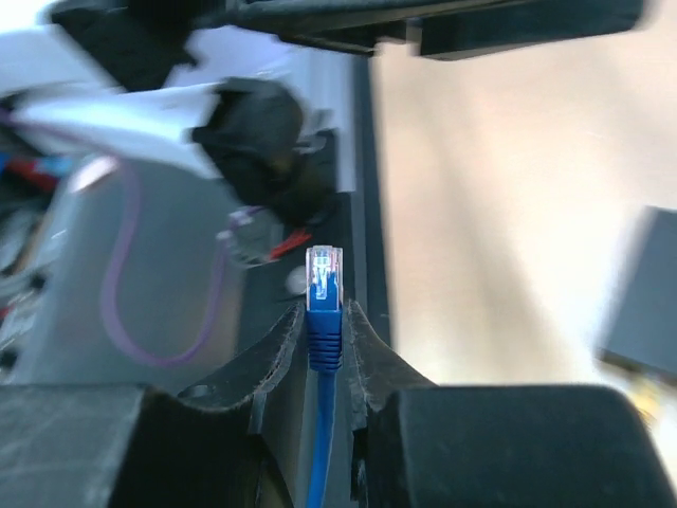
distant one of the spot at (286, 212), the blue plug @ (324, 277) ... spot at (286, 212)
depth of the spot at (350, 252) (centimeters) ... 37.4
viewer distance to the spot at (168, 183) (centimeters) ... 58.2
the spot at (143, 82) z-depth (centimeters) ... 26.2
